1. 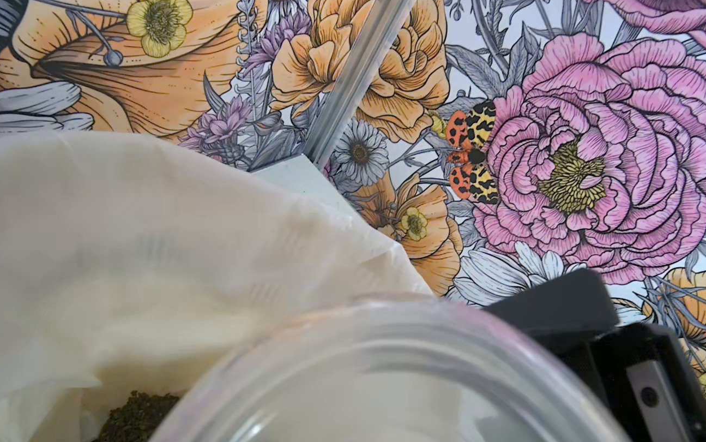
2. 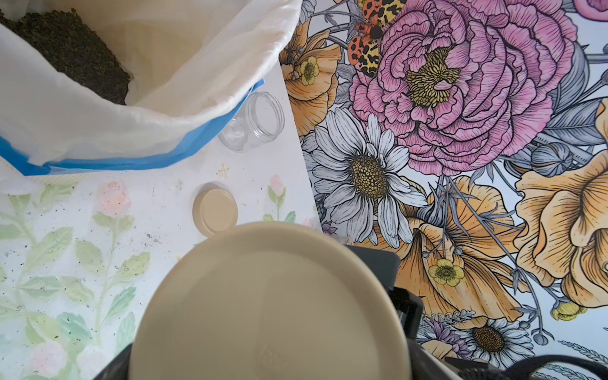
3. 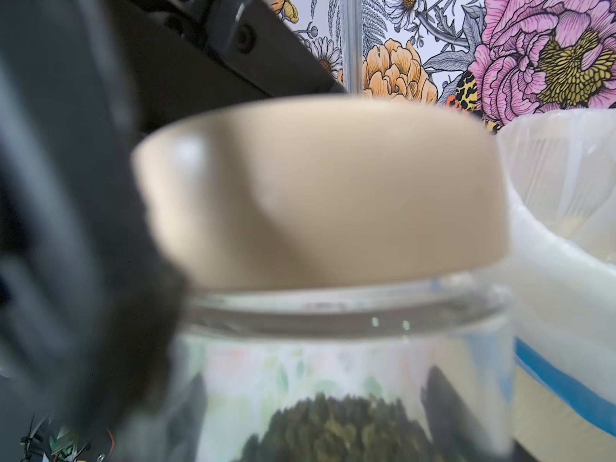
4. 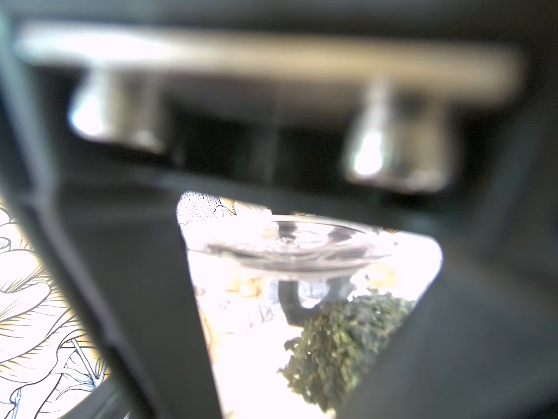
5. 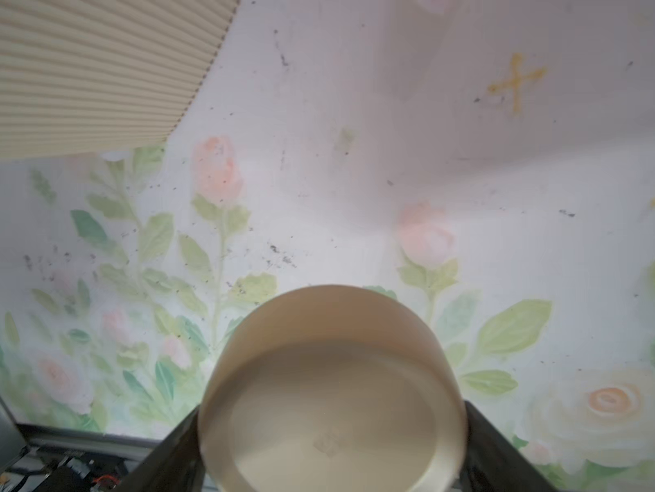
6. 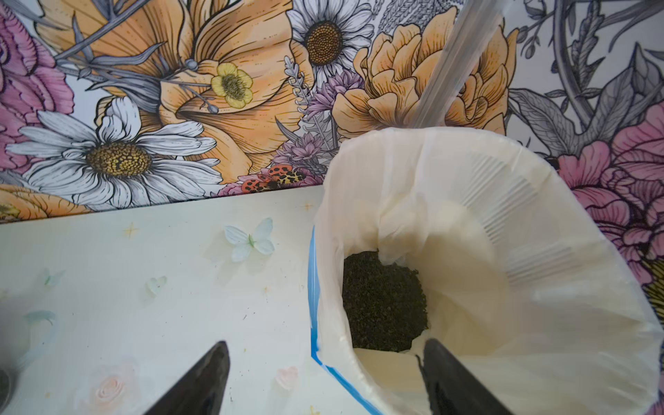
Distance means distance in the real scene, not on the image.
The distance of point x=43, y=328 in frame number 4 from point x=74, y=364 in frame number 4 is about 6 cm.
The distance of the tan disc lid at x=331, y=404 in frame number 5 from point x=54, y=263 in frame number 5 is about 38 cm.
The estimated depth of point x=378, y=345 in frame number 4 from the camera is 29 cm.
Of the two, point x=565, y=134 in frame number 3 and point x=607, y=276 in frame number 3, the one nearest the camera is point x=607, y=276 in frame number 3.
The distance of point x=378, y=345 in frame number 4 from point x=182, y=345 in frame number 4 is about 30 cm.
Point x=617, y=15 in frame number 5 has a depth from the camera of 13 cm.
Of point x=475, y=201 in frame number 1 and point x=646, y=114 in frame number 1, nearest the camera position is point x=646, y=114 in frame number 1.
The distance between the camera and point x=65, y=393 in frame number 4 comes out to 30 cm.
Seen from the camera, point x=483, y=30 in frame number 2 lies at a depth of 54 cm.
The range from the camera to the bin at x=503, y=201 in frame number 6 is 31 cm.
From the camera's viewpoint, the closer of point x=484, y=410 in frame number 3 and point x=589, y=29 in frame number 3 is point x=484, y=410 in frame number 3.
